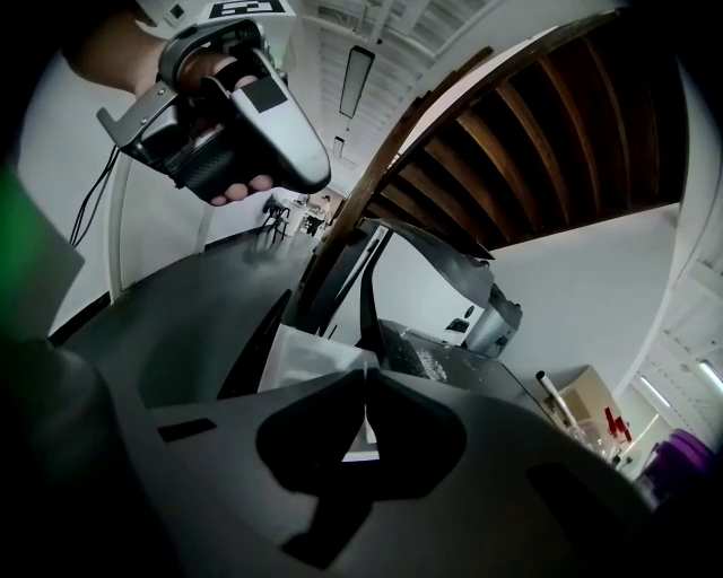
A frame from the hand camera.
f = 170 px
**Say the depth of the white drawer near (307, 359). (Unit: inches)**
7.9 in

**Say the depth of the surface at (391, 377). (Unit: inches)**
3.4 in

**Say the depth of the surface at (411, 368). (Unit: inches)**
8.1 in

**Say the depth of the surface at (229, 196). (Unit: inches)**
3.9 in

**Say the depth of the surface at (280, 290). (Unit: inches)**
67.9 in

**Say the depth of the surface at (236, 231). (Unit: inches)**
83.8 in

